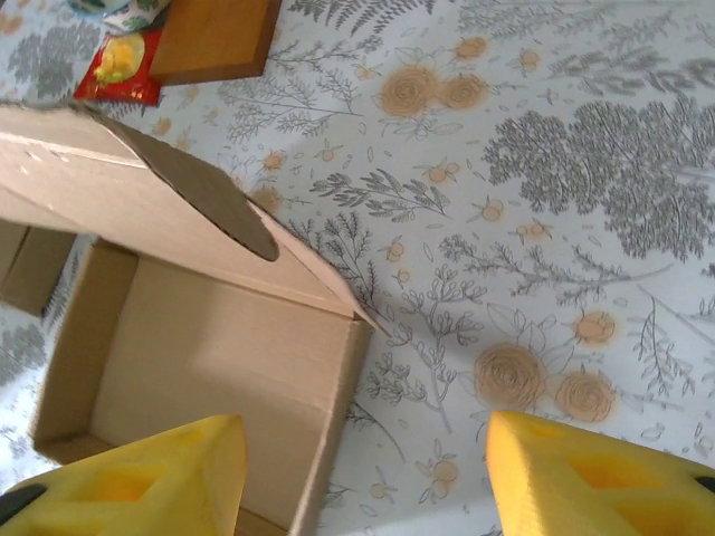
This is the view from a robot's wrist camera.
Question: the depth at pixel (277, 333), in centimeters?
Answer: 29.8

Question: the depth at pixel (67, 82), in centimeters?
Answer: 48.9

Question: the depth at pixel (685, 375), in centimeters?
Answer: 22.6

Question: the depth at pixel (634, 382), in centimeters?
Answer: 23.3

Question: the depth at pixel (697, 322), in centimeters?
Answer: 23.1

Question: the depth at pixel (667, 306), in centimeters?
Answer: 23.7

